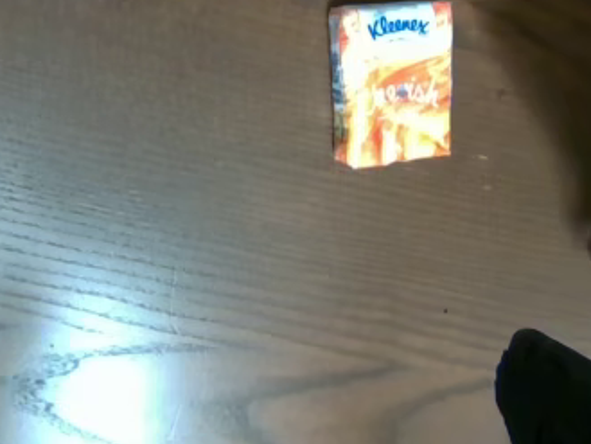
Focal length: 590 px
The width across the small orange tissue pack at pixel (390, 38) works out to 6cm.
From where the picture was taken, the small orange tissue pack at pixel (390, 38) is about 26cm away.
